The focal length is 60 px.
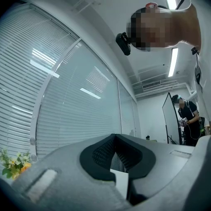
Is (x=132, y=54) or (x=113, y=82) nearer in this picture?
(x=113, y=82)

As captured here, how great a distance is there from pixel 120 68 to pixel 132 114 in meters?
1.64

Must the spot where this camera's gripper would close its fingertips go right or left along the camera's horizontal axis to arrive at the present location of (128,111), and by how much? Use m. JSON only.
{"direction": "right", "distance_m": 0.559}

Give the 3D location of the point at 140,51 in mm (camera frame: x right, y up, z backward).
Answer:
(1089, 1787, -1454)

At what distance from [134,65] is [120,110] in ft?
6.60

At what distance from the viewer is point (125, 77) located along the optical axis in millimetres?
2116

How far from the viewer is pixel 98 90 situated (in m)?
0.78

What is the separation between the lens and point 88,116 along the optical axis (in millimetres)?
596

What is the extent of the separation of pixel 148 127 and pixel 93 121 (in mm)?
2918

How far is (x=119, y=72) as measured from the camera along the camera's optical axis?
170.2 centimetres

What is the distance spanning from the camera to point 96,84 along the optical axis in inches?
30.95

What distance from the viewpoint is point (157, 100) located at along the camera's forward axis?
2.57 meters

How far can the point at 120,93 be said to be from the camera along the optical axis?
4.451 ft

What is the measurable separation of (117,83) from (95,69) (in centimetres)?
69.2

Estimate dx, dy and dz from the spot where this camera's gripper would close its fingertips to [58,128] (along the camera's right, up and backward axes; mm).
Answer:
(-343, -103, -253)

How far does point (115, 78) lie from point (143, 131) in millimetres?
2672

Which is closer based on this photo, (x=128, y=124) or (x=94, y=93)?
(x=94, y=93)

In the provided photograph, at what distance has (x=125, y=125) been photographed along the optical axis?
47.77 inches

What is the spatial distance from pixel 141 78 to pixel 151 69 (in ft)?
2.22

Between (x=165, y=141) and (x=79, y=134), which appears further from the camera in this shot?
(x=165, y=141)

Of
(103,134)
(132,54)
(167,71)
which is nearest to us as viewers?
(103,134)

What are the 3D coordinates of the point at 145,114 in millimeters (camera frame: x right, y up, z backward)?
(1952, -453, -2717)

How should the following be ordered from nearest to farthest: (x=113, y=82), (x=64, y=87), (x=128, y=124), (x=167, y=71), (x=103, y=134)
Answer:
(x=64, y=87) < (x=103, y=134) < (x=113, y=82) < (x=128, y=124) < (x=167, y=71)

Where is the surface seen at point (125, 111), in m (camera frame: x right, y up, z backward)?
(0.455, -0.148, -1.368)

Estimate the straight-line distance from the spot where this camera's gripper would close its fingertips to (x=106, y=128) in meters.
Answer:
0.68

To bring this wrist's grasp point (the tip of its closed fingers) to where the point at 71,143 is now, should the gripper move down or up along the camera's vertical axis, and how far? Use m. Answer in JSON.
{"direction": "down", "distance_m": 0.227}

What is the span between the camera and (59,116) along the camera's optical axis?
1.274 ft
